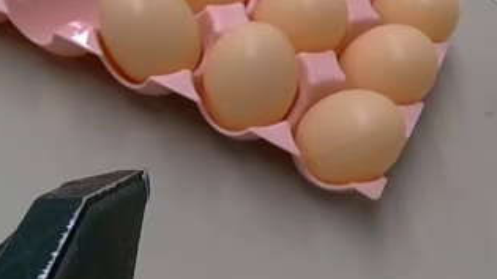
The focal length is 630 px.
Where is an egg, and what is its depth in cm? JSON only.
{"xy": [156, 29], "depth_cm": 24.9}
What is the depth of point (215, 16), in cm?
27.0
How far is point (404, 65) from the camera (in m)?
0.273
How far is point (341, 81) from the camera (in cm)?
26.8
